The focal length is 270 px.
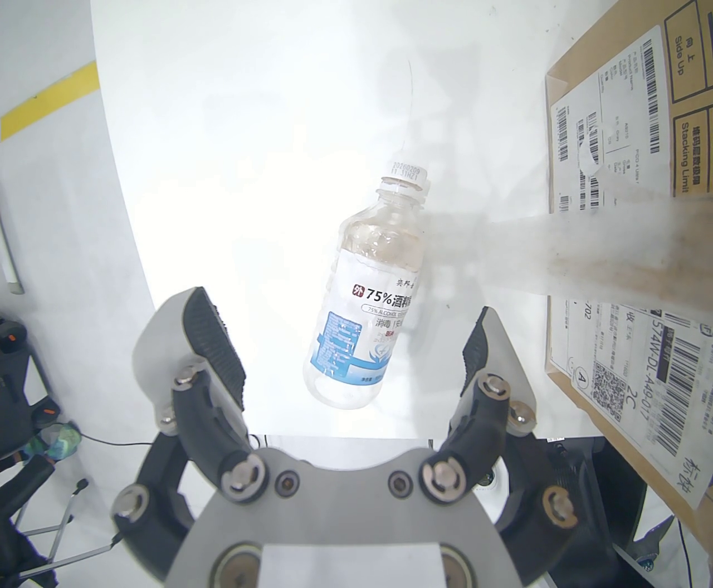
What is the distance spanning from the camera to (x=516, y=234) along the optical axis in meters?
0.20

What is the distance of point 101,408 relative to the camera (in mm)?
1236

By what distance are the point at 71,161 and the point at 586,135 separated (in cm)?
149.3

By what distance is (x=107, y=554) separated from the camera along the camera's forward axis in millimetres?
1537

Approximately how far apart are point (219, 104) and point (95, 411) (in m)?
1.71

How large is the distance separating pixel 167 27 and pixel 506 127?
29.0cm

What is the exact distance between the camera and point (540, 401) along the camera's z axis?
0.24 meters

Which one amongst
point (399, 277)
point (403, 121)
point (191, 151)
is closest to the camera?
point (399, 277)

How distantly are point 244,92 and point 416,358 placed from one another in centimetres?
27.1

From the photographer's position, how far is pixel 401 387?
0.26m

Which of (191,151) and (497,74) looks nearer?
(497,74)

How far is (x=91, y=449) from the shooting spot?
1331 mm

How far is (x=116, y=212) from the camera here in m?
0.96

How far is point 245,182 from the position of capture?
0.23m

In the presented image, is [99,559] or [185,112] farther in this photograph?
[99,559]

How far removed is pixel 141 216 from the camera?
0.834ft

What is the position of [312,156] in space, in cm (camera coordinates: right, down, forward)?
(-2.8, -11.4, 21.5)

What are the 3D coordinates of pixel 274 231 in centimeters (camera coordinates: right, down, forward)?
(-6.4, -5.8, 23.6)

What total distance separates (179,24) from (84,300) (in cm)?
134.8

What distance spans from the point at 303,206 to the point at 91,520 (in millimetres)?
2544

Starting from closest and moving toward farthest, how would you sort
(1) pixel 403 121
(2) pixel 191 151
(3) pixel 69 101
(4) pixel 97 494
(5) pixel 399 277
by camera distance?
1. (5) pixel 399 277
2. (1) pixel 403 121
3. (2) pixel 191 151
4. (3) pixel 69 101
5. (4) pixel 97 494

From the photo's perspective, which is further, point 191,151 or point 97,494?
point 97,494

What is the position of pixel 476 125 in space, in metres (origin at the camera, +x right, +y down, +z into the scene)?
(0.095, -0.126, 0.190)
